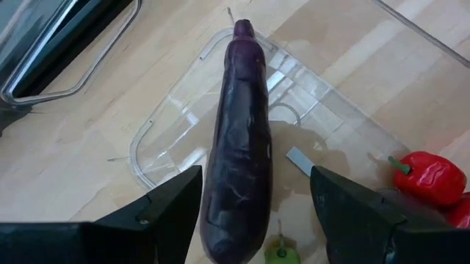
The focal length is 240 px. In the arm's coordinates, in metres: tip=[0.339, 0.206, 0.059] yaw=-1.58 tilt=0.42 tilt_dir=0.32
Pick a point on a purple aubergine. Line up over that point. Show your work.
Purple aubergine: at (239, 147)
Where the gripper would land: (259, 173)
Gap right in the image: about -0.010 m
Gap up in the image: about 0.013 m
Image right, in the arm's axes = (cos(yaw), sin(yaw)) = (cos(-1.58), sin(-1.58)) = (-0.009, -1.000)
Image up, in the arm's axes = (-sin(yaw), cos(yaw)) = (1.000, -0.009)
Move = gap right * image right + gap up * image up = -0.010 * (-0.009, -1.000) + 0.013 * (1.000, -0.009) = (0.013, 0.010) m
New position = tip + move = (0.339, 0.206) + (0.013, 0.010) = (0.352, 0.216) m
Length of the move = sqrt(0.013^2 + 0.010^2) = 0.016 m
Already lined up (within 0.02 m)? 0.016 < 0.02, so yes
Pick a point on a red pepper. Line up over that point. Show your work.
Red pepper: at (429, 178)
Where the gripper would land: (259, 173)
Gap right in the image: about 0.098 m
Gap up in the image: about -0.006 m
Image right, in the arm's axes = (cos(yaw), sin(yaw)) = (cos(-1.58), sin(-1.58)) = (-0.009, -1.000)
Image up, in the arm's axes = (-sin(yaw), cos(yaw)) = (1.000, -0.009)
Move = gap right * image right + gap up * image up = 0.098 * (-0.009, -1.000) + (-0.006) * (1.000, -0.009) = (-0.007, -0.098) m
New position = tip + move = (0.339, 0.206) + (-0.007, -0.098) = (0.332, 0.108) m
Length of the move = sqrt((-0.007)^2 + (-0.098)^2) = 0.098 m
Already lined up (within 0.02 m)? 0.098 >= 0.02, so no
